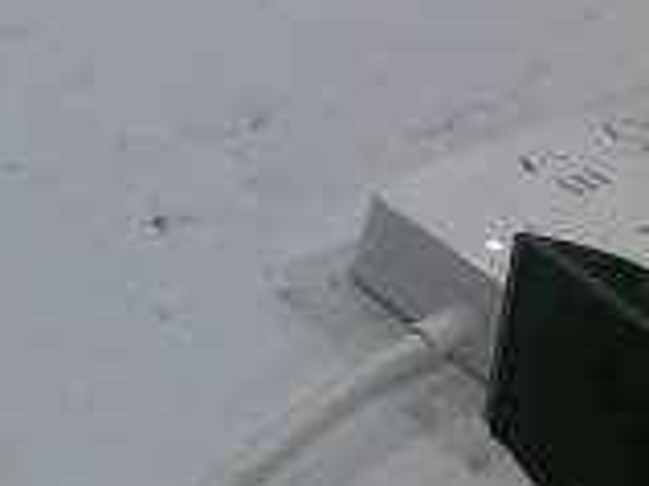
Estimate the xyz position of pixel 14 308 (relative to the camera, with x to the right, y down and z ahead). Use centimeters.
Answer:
(-8.6, 1.8, 23.6)

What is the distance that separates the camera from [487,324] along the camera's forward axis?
0.24 meters

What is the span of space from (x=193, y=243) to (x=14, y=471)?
0.335 ft

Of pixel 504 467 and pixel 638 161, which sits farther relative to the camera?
pixel 638 161

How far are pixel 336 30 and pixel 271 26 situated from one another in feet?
0.10

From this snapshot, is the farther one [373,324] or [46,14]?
[46,14]

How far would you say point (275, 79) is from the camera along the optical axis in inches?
14.71

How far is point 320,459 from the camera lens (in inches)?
8.46

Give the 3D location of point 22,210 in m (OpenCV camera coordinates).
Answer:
(-0.096, -0.011, 0.272)

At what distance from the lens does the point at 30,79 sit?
343 millimetres

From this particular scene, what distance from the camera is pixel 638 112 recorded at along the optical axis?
1.064 feet

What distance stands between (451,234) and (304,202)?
0.07 metres

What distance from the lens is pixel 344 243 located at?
28.8 cm

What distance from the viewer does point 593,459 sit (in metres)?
0.10

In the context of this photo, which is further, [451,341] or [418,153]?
[418,153]

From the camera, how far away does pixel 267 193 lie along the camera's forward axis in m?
0.30

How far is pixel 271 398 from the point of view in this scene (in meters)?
0.23

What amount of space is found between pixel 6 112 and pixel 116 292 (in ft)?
0.37

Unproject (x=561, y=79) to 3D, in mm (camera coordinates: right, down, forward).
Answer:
(96, -68, 411)

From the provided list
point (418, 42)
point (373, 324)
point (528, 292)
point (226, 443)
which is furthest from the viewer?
point (418, 42)

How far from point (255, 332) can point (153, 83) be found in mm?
148

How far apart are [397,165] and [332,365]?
11.0cm

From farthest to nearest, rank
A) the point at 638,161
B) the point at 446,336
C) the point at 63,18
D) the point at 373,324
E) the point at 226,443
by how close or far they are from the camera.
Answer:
the point at 63,18 → the point at 638,161 → the point at 373,324 → the point at 446,336 → the point at 226,443
